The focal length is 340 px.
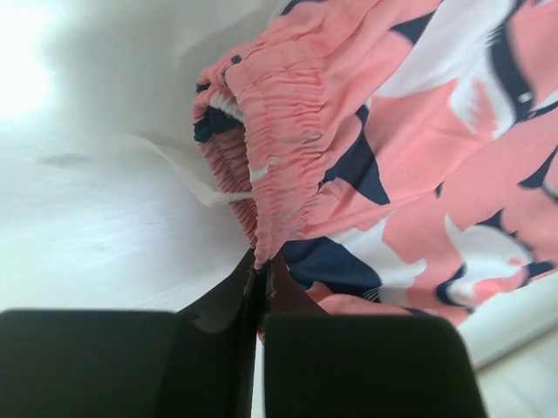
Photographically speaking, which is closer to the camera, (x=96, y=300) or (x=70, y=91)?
(x=70, y=91)

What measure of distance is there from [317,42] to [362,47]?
0.02m

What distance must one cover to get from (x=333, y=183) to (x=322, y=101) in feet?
0.17

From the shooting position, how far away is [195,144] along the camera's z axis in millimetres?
176

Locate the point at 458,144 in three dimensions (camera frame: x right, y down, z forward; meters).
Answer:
(0.106, -0.041, 0.202)

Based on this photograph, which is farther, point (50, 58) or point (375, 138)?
point (375, 138)

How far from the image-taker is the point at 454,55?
17.6 centimetres

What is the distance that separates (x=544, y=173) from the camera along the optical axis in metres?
0.24

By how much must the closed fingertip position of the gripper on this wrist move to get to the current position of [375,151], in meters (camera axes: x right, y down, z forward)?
(0.058, -0.049, 0.033)

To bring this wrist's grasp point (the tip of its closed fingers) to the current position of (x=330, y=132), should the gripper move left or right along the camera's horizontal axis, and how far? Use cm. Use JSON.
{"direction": "right", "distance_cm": 2.9}

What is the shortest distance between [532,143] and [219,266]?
22.1 centimetres

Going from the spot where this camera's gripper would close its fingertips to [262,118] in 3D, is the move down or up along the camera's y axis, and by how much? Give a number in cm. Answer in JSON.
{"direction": "up", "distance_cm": 5.2}

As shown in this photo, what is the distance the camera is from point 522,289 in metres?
0.35

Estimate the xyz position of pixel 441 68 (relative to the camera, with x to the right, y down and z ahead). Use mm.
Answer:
(85, -75, 177)

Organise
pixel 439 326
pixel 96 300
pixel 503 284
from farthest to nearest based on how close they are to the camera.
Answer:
pixel 503 284, pixel 96 300, pixel 439 326

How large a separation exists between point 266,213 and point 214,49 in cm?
8.4

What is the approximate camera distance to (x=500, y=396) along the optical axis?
448mm

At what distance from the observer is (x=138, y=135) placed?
166 millimetres

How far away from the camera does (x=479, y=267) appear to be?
25.4cm

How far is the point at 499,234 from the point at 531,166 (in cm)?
5.3

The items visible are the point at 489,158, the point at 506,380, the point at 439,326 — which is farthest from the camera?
the point at 506,380

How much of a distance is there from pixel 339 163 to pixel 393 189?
0.04 meters

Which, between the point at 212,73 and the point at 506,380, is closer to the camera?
the point at 212,73

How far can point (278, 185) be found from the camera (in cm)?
14.1

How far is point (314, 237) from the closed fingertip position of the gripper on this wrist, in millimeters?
50

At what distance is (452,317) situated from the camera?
254 mm

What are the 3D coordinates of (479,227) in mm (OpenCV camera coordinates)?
(145, 11, 247)
